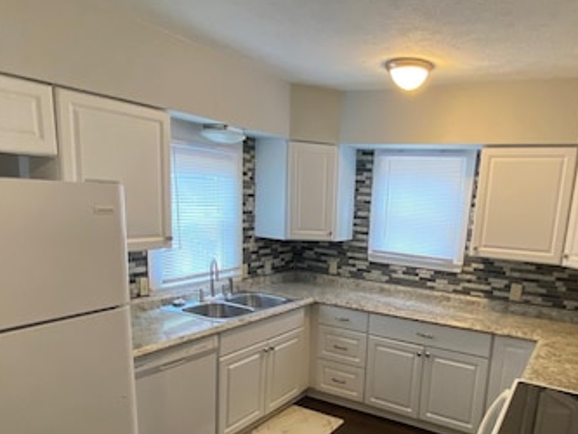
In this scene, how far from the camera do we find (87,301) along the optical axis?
1.85 metres

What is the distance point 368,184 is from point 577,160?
5.34ft

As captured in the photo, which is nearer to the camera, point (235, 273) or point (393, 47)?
point (393, 47)

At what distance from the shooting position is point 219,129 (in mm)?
3210

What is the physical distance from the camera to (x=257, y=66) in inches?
127

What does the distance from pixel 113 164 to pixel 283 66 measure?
1.28 meters

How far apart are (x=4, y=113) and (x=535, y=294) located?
10.3ft

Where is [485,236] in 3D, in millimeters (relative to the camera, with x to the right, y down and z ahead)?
(1364, 143, 2974)

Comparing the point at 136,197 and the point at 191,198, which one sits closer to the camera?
the point at 136,197

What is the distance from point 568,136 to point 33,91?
280 cm

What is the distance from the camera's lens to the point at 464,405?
9.06ft

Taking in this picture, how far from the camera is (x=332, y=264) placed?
13.3 feet

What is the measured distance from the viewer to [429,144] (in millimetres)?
3261

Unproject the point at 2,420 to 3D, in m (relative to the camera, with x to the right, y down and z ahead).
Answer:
(-0.95, 0.70, 1.61)

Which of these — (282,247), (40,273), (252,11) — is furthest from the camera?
(282,247)

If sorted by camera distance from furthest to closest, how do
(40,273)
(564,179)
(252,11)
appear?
(564,179), (252,11), (40,273)

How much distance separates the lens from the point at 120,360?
6.41ft

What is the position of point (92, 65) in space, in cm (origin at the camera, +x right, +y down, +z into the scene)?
(-85, -65, 238)

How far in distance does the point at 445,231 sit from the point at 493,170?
2.18 feet

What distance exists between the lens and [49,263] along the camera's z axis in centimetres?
174

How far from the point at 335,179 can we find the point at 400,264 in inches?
34.2

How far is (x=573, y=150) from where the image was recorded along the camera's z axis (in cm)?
269

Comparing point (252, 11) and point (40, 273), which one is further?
point (252, 11)
